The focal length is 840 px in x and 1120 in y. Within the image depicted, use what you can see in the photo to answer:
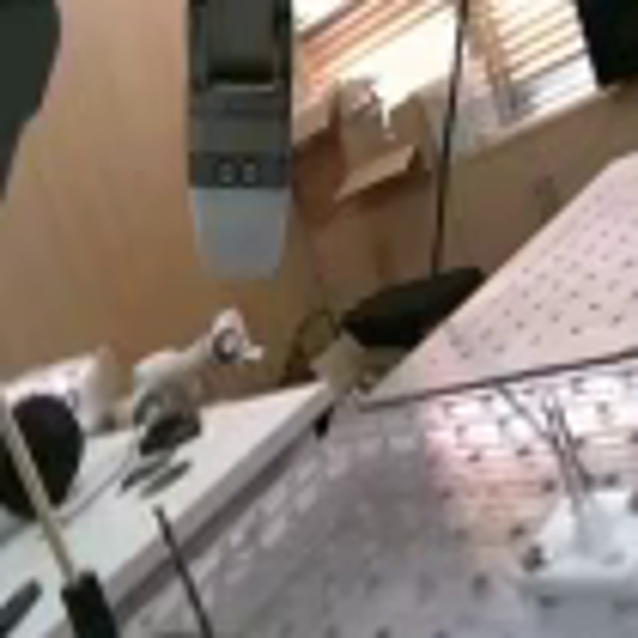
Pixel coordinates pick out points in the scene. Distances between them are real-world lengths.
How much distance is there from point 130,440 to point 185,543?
0.388 meters

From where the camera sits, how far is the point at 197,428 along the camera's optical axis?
37.93 inches

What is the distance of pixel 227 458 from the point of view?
831mm

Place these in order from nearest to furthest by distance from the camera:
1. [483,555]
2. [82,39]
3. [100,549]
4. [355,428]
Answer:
[483,555], [355,428], [100,549], [82,39]

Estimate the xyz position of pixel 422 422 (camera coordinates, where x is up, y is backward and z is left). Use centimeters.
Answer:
(-4.0, -43.0, -5.3)

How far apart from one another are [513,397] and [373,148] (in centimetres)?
309.3

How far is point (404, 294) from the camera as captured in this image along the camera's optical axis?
9.232 ft

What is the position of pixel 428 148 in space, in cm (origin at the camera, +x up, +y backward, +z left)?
(50.0, -320.6, -42.4)

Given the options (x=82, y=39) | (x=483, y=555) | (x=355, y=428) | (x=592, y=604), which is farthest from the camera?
(x=82, y=39)

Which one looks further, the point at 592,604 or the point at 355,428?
the point at 355,428

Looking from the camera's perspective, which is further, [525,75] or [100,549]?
[525,75]

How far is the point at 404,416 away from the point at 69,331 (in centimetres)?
249.6

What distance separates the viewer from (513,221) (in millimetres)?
3019

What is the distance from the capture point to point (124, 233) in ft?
9.825

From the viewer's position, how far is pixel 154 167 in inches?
122.98

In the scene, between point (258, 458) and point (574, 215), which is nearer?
point (574, 215)

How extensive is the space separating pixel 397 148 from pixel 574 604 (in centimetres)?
319.2

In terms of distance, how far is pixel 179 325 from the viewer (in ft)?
10.198

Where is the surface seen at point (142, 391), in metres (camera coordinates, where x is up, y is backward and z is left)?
(-0.179, -2.786, 0.583)

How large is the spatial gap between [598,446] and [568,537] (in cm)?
6.4

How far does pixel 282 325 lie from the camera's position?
348.3cm

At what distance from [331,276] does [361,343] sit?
0.867 metres

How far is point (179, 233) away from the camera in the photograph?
316.1 centimetres
